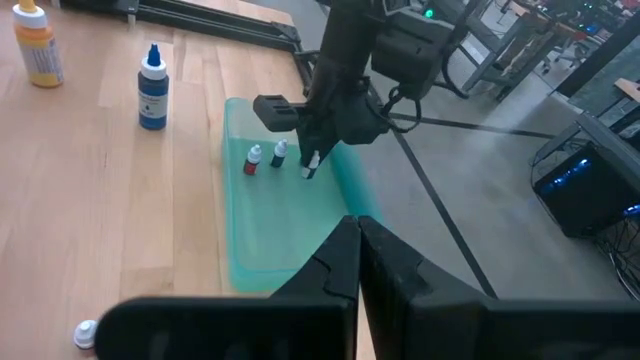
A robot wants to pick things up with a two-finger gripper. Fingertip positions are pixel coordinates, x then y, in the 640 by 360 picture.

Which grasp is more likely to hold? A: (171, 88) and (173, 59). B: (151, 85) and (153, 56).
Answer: B

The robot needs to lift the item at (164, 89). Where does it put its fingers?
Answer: [[127, 69], [178, 72]]

